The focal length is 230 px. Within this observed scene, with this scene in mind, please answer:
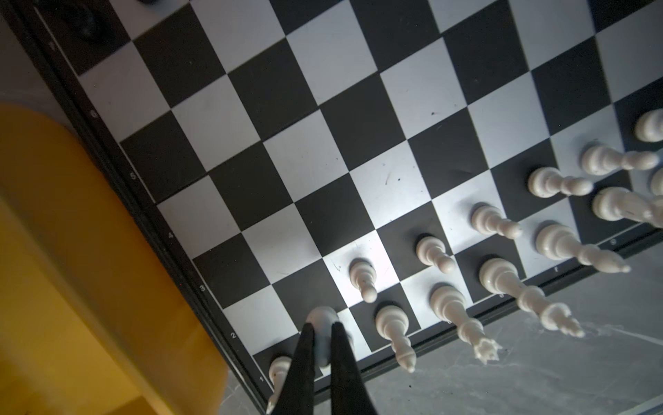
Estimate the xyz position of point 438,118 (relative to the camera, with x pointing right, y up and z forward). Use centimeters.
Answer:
(6.2, 4.3, 12.6)

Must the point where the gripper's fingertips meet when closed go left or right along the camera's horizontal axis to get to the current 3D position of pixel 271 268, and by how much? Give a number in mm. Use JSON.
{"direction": "left", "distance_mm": 31}

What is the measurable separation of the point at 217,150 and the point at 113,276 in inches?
2.98

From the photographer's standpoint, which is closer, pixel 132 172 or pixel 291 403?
pixel 291 403

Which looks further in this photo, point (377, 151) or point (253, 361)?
point (253, 361)

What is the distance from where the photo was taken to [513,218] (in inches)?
5.37

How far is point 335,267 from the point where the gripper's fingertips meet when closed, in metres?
0.050

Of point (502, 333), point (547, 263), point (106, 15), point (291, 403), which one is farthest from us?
point (502, 333)

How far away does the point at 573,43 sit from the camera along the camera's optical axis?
0.120m

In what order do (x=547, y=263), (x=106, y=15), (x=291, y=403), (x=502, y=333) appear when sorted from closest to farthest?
(x=291, y=403) < (x=106, y=15) < (x=547, y=263) < (x=502, y=333)

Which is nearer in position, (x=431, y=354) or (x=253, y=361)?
(x=253, y=361)

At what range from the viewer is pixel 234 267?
0.141 meters

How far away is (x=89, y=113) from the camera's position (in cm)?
12.6

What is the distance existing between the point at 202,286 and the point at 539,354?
24.9 cm

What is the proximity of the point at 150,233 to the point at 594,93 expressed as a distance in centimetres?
25.7

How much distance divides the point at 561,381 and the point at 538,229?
136mm

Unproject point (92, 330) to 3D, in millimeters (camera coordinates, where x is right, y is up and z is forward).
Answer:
(-96, -49, 96)

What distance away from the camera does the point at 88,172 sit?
126 mm

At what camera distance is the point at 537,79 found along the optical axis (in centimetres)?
12.3

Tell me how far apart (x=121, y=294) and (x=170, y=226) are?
3.9 centimetres

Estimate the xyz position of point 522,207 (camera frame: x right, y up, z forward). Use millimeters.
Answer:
(116, -2, 135)

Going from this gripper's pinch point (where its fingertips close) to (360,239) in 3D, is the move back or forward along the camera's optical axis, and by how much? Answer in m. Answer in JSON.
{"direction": "forward", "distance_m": 0.044}

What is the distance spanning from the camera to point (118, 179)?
0.131 metres

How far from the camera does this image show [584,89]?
0.407 feet

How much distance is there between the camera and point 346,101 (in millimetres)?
125

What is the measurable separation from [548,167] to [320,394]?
0.620ft

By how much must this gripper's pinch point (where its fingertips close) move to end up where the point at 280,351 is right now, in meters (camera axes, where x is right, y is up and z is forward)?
(-0.027, -0.039, 0.057)
